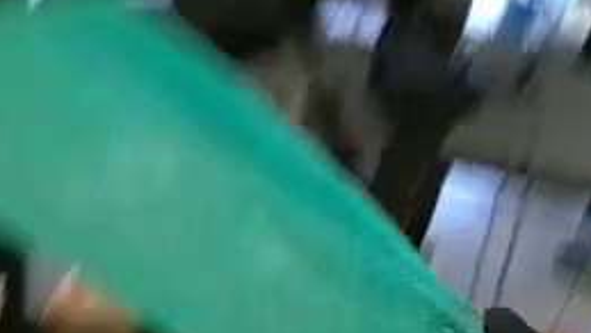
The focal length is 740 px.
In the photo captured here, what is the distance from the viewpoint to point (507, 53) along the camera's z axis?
1.39 meters

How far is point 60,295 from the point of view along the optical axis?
3.017ft

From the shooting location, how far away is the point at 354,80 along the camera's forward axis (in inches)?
11.91

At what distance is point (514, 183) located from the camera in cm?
99.9

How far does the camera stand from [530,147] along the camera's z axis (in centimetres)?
105.0

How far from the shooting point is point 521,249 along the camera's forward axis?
266.2 centimetres

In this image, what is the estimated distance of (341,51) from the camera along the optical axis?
29.0 cm

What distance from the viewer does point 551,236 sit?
2.77m
